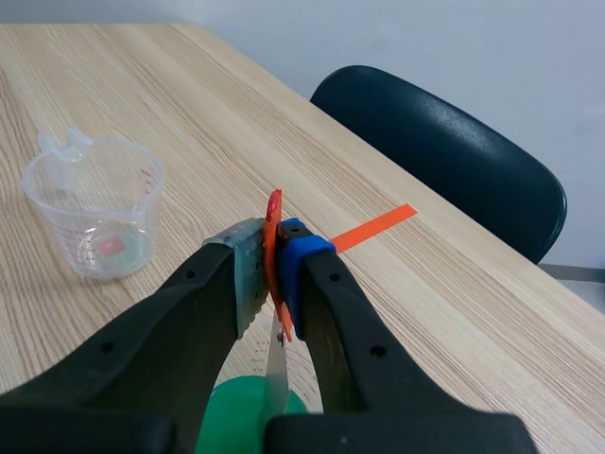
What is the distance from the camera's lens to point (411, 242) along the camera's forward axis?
1.389 ft

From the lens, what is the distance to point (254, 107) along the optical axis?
23.21 inches

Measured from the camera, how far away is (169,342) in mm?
72

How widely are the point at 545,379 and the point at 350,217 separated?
24.5 centimetres

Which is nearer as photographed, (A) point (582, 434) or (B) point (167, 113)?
(A) point (582, 434)

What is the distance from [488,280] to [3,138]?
563mm

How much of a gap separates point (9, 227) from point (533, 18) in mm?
1061

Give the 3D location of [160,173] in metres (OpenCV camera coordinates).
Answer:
(-0.120, -0.041, 0.299)

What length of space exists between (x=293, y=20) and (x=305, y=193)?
55.2 cm

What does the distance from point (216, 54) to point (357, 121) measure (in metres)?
0.320

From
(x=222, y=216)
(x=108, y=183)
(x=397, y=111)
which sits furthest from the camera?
(x=397, y=111)

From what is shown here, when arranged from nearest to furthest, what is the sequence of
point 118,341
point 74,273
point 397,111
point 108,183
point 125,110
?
point 118,341 → point 74,273 → point 108,183 → point 125,110 → point 397,111

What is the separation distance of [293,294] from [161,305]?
0.134ft

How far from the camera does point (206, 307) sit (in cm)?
8.6

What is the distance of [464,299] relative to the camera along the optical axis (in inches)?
14.77

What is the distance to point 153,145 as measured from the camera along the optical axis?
460 millimetres

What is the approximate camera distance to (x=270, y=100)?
2.022 ft

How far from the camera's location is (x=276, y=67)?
88.3 centimetres

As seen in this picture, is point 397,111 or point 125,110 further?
point 397,111

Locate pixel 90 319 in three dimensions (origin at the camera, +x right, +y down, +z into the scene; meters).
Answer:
(-0.167, 0.072, 0.280)

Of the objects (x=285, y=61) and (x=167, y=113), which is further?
(x=285, y=61)

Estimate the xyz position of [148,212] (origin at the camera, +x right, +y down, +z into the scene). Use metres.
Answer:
(-0.123, -0.009, 0.283)

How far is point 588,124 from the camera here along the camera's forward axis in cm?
105.6
